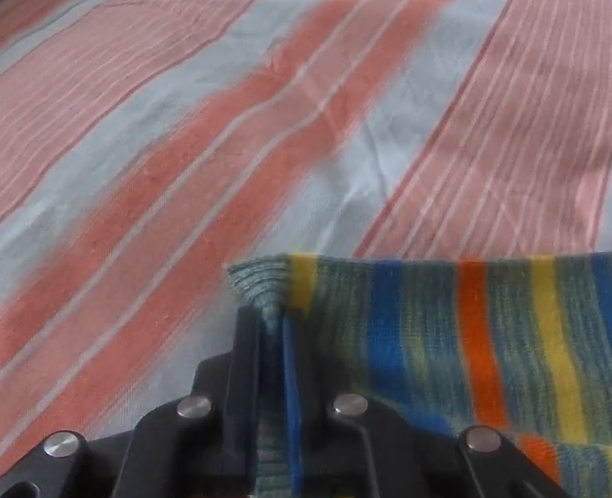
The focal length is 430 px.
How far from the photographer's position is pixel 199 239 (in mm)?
134

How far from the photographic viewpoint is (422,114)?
0.528 feet

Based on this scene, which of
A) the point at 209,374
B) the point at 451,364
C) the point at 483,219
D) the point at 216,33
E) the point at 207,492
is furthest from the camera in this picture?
the point at 216,33

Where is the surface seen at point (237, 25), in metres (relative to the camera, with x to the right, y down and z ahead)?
(-0.031, -0.106, 0.182)

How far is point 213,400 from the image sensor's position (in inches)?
2.97

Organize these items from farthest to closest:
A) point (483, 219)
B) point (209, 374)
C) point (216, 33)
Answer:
1. point (216, 33)
2. point (483, 219)
3. point (209, 374)

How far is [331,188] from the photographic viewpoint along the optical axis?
144mm

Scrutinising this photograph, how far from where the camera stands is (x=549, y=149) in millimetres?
157

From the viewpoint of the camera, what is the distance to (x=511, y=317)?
4.54 inches

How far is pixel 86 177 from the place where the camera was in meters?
0.142

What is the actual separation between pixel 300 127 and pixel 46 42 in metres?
0.152

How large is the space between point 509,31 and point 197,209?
18.5cm

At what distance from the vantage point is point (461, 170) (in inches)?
5.92

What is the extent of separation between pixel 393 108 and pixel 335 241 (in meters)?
0.064

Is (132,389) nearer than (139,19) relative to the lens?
Yes

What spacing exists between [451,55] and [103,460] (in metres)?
0.199

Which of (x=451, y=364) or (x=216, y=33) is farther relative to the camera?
(x=216, y=33)

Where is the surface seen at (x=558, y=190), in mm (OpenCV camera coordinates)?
(101, -21, 149)

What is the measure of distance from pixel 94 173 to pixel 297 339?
0.335ft

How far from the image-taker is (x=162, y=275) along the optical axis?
5.06 inches

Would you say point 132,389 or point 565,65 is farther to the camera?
point 565,65

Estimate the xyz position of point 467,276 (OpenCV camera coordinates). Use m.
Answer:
(0.047, 0.009, 0.119)

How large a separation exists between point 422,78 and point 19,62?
20.2cm
